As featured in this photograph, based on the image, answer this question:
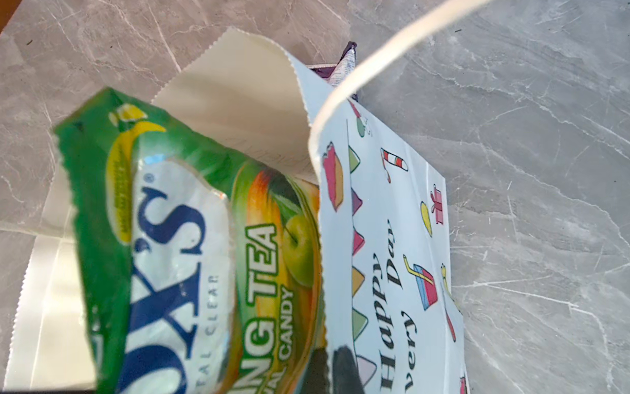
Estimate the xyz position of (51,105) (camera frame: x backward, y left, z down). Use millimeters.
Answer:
(-536, 398, -132)

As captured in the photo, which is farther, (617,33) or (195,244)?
(617,33)

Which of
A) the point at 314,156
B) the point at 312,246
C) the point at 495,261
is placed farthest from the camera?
the point at 495,261

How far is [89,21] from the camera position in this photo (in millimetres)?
583

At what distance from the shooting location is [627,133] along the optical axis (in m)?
0.385

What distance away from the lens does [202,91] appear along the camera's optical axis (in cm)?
14.1

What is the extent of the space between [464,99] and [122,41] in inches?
20.94

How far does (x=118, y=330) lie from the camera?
0.079 m

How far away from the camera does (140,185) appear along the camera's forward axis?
92 millimetres

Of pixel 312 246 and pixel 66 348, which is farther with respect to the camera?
pixel 66 348

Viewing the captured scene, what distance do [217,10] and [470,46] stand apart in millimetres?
392

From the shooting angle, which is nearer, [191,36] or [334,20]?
[334,20]

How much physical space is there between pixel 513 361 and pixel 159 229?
14.43 inches

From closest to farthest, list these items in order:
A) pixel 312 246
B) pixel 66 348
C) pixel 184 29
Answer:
pixel 312 246, pixel 66 348, pixel 184 29

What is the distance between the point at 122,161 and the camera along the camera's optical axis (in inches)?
3.56

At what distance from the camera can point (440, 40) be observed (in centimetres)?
46.4

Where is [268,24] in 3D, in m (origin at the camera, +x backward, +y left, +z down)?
(-0.521, 0.071, -0.250)

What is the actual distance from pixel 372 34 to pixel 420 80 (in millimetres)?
102

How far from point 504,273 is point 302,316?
1.061 ft

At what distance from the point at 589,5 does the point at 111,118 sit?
0.604 metres

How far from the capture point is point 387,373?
130 millimetres

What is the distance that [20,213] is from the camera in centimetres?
48.3

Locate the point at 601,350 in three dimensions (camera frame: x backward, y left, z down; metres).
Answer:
(-0.329, -0.274, 0.136)
